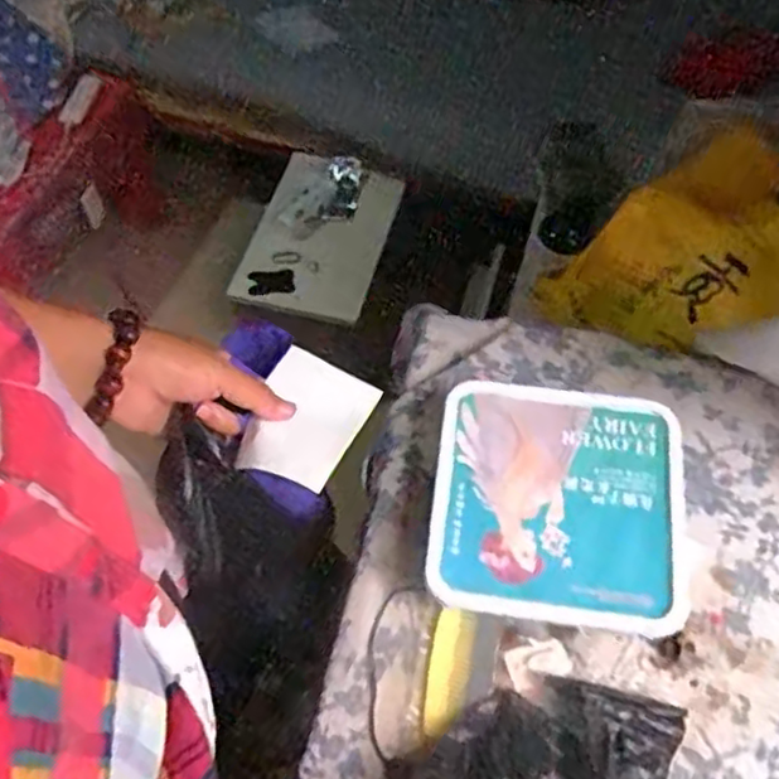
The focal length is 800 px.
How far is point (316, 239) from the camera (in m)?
1.430
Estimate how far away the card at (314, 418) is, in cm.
56.9
